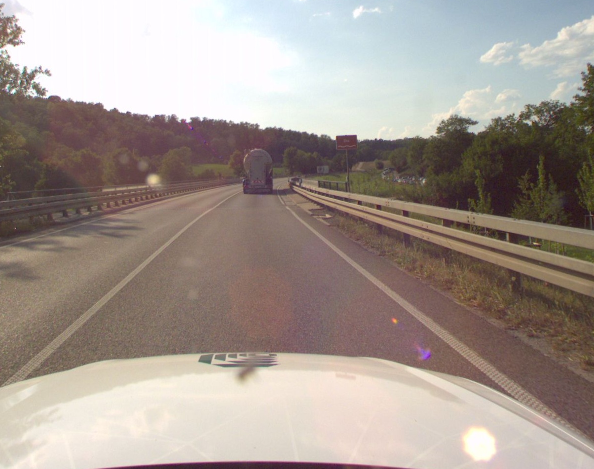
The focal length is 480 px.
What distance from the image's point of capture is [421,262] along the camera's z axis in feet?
27.5

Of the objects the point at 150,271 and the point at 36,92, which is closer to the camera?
the point at 150,271

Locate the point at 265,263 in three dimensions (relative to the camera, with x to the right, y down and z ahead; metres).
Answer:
(-0.61, 0.47, 8.26)

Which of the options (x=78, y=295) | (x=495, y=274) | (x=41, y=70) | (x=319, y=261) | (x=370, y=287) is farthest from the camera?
(x=41, y=70)

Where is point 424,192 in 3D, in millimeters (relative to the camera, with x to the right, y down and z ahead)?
(12038, -4302, 49096)

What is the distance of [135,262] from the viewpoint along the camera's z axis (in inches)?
325

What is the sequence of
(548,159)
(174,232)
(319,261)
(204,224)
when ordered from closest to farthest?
(319,261) < (174,232) < (204,224) < (548,159)

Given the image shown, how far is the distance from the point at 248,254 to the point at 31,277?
3.78 meters

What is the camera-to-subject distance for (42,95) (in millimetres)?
32597

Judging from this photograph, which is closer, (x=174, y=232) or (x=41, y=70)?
(x=174, y=232)

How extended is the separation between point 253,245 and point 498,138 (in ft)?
149

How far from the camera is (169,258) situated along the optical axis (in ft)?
28.6

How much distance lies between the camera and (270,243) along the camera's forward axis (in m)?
10.6

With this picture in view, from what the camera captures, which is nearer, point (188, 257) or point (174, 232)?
point (188, 257)

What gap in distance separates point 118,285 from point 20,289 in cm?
129

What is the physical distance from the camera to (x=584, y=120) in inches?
2221

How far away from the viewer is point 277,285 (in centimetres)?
661

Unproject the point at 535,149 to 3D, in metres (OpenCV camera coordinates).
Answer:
(21.77, -8.12, 47.67)

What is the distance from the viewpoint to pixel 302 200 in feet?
88.2

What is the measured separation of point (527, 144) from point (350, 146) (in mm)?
33664

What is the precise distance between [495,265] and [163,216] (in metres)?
13.6

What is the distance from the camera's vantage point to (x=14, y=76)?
30.4 metres

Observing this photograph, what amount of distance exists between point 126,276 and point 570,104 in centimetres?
6352
